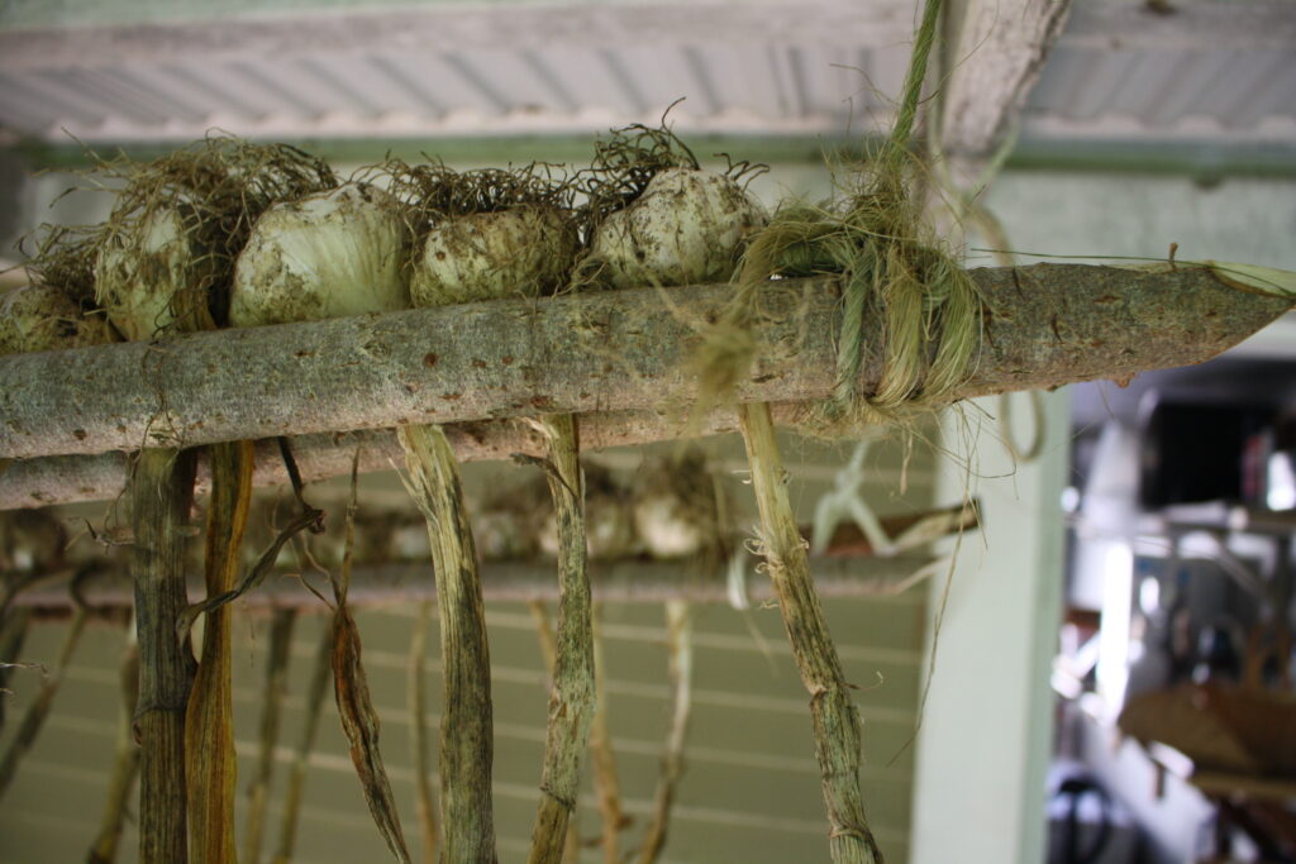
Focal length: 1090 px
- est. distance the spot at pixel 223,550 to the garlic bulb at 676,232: 19 centimetres
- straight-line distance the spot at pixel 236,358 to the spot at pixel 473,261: 8 centimetres
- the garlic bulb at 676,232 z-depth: 32 centimetres
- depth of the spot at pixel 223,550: 37 centimetres
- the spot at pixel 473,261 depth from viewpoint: 33 centimetres
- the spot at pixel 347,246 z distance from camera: 34 centimetres
